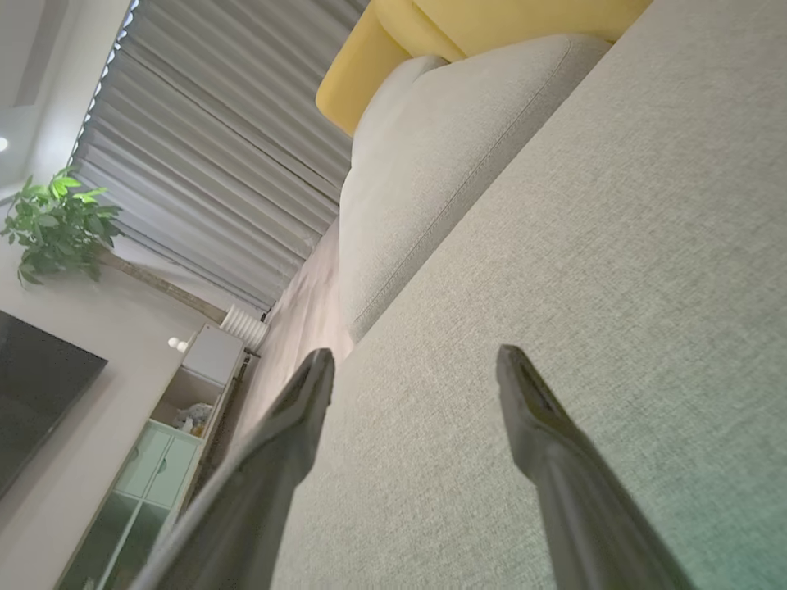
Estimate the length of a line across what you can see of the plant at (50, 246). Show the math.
Physical size: about 75.8 cm
Edge pixels: (30, 283), (83, 190)
Size in the image = sqrt((83 - 30)^2 + (283 - 190)^2) = 107 px
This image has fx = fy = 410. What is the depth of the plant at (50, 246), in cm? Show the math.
Depth = focal length * physical size / size in the image = 410 * 75.8 / 107 = 290.4 cm
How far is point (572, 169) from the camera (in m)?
0.267
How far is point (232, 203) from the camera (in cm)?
357.9
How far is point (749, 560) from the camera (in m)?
0.110
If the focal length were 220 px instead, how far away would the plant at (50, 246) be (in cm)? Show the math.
Depth = focal length * physical size / size in the image = 220 * 75.8 / 107 = 155.9 cm
